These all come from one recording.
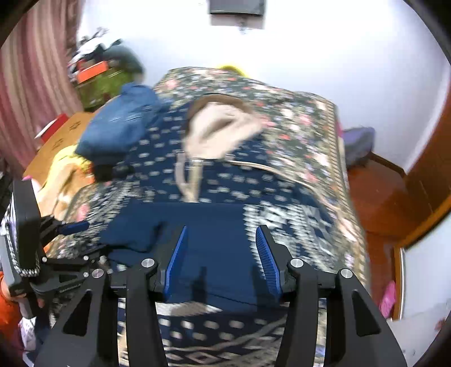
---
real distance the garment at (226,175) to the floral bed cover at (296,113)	0.435 m.
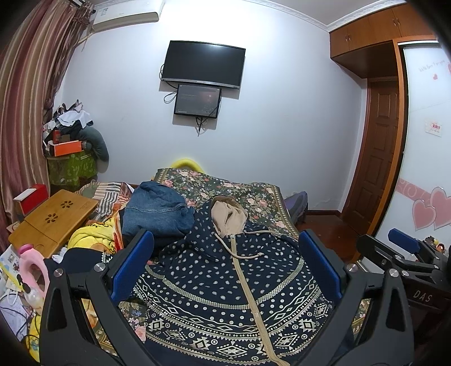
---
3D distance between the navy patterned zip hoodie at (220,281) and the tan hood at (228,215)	0.284 m.
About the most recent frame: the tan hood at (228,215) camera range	0.630 m.
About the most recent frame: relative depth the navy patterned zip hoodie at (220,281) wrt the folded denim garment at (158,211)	-0.164 m.
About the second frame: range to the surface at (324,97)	1.566 m.
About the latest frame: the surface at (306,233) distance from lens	0.106 m.
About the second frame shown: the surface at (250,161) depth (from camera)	1.701 m.
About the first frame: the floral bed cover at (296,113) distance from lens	0.534 m.
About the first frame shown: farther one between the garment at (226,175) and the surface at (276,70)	The surface at (276,70).
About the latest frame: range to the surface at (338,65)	1.449 m.
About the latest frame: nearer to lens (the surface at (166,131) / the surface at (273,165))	The surface at (166,131).
